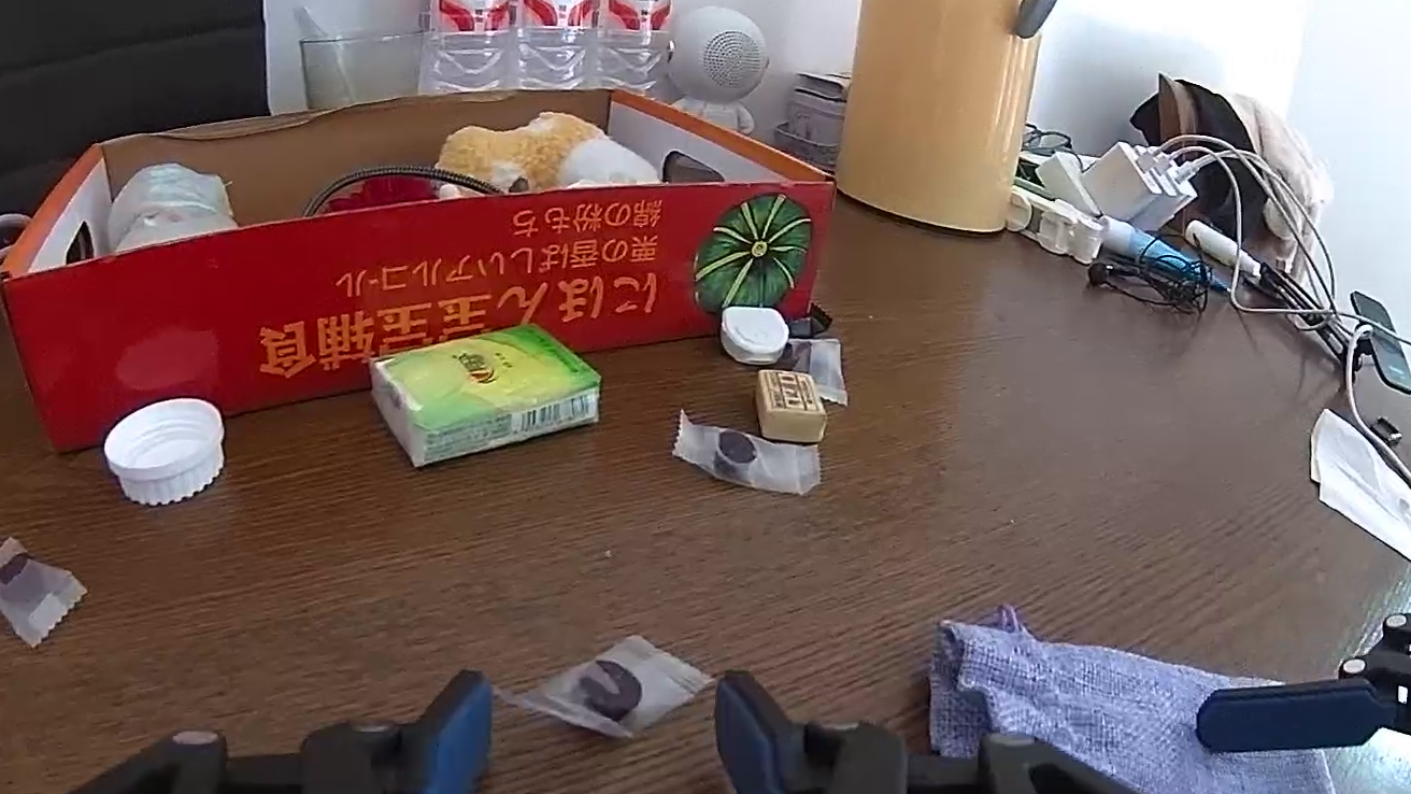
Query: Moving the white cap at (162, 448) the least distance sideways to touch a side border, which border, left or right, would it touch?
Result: left
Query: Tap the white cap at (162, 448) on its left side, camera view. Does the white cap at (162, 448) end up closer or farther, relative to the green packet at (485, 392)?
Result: closer
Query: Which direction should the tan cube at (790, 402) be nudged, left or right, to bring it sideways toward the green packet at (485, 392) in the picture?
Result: left
